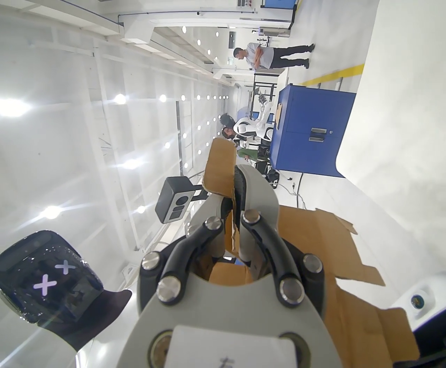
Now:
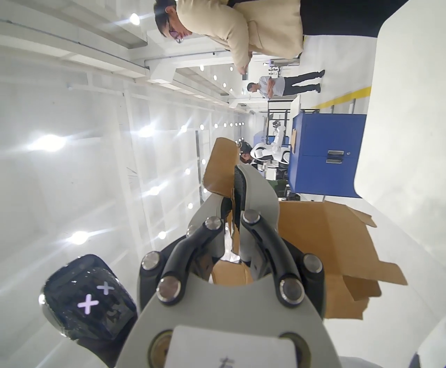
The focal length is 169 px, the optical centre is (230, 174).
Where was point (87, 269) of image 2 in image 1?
[44, 246]
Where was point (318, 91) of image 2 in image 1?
[306, 67]
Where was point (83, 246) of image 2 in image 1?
[55, 220]
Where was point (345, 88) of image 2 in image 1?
[333, 65]
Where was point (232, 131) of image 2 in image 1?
[216, 104]
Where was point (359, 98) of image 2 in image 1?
[346, 76]
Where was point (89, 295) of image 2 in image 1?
[46, 275]
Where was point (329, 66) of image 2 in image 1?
[319, 41]
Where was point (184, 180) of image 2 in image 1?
[164, 154]
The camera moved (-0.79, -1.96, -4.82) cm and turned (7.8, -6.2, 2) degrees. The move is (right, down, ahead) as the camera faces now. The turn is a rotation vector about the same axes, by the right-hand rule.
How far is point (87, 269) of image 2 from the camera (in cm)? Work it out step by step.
In image 1: (44, 246)
Lens distortion: too large to triangulate
Depth ≈ 38.8 cm
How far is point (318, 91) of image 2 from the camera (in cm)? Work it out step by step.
In image 1: (306, 67)
Lens distortion: small
Corrected for the turn = (306, 67) rotated by (-7.8, 6.2, -2) degrees = (319, 89)
Shift in y = 89 − 91 = -2 px, too small to triangulate
Depth ≈ 333.6 cm
